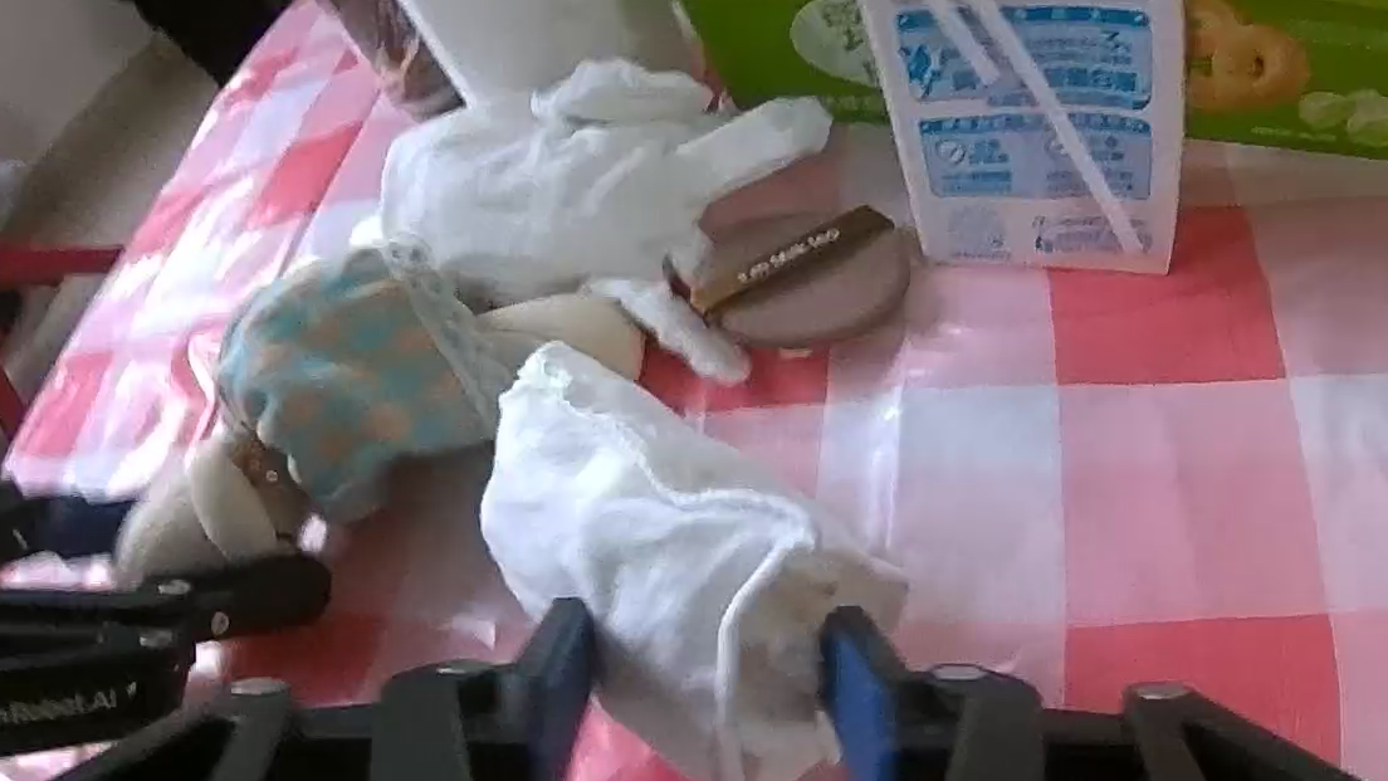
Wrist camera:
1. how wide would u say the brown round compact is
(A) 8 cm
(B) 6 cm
B
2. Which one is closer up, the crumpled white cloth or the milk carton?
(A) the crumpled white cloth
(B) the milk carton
A
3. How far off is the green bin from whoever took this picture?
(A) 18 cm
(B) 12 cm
A
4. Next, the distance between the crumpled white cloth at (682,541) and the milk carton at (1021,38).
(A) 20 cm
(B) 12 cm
B
